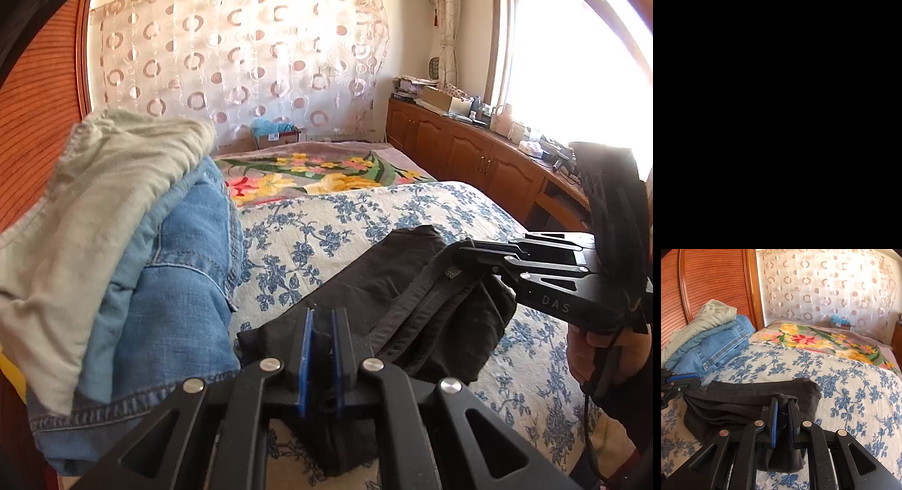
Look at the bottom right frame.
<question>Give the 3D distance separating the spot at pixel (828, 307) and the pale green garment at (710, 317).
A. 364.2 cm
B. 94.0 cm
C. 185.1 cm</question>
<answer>C.</answer>
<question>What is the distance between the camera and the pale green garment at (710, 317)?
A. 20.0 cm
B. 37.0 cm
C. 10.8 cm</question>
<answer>A.</answer>
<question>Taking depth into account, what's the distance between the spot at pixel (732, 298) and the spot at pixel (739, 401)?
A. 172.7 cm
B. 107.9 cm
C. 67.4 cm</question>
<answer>B.</answer>
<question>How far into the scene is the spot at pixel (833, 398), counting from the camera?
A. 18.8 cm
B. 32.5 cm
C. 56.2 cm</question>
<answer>A.</answer>
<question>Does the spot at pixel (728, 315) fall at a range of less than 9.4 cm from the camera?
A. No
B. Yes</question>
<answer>A.</answer>
